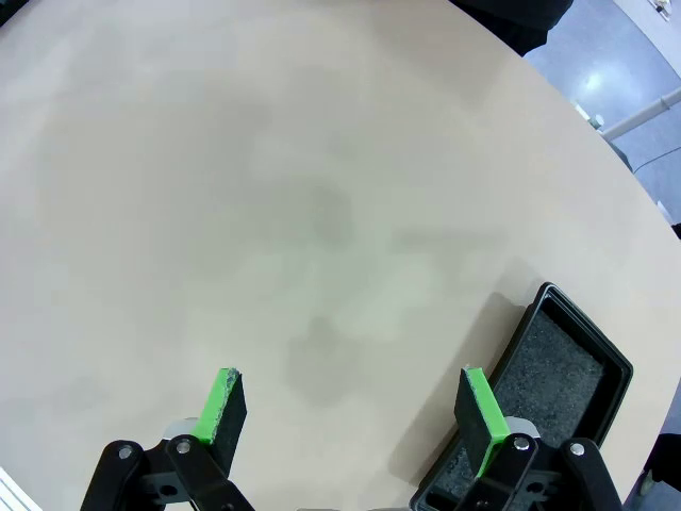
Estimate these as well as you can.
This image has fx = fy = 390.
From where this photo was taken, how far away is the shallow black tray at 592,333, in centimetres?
26.3 cm

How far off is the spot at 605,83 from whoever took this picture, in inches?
50.7 in

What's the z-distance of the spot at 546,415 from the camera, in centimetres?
25.9 cm

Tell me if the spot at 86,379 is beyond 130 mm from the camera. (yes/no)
Yes

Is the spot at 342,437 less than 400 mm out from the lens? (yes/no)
Yes

